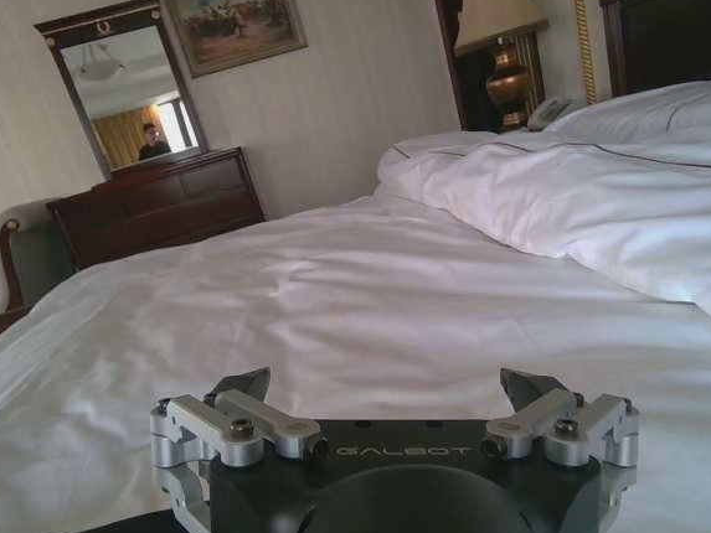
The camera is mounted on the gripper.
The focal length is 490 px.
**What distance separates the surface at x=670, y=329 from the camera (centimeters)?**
42.1 cm

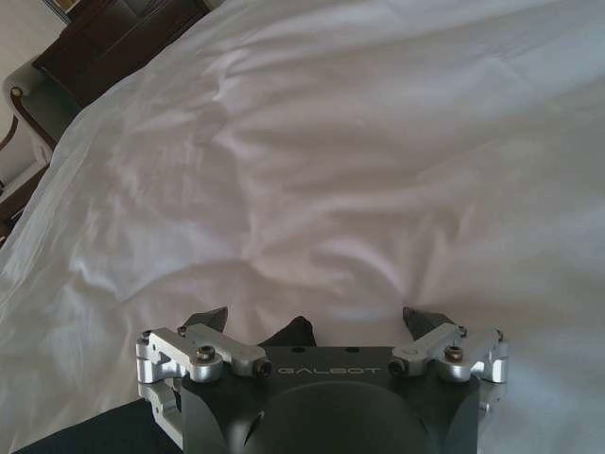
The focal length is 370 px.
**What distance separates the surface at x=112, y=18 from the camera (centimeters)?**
239.0 cm

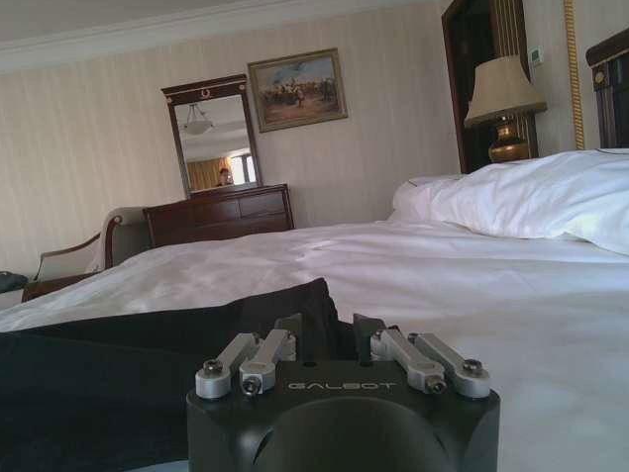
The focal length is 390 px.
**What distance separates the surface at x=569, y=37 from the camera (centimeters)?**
192.8 cm

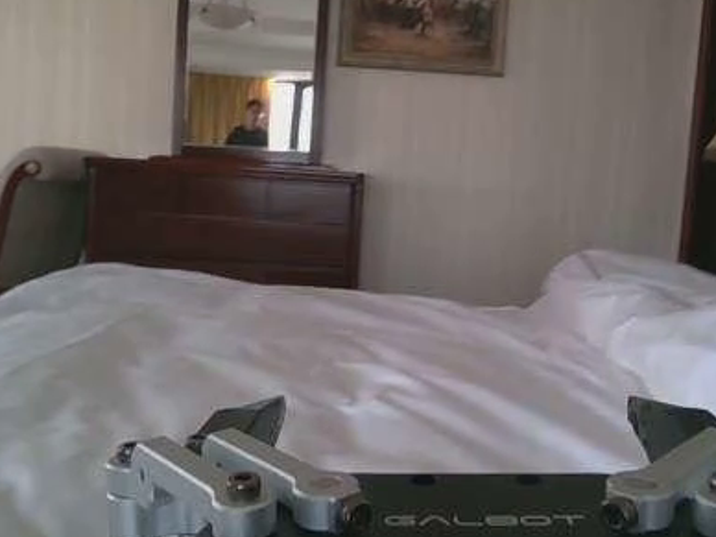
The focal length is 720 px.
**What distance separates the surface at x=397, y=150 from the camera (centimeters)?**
350.0 cm

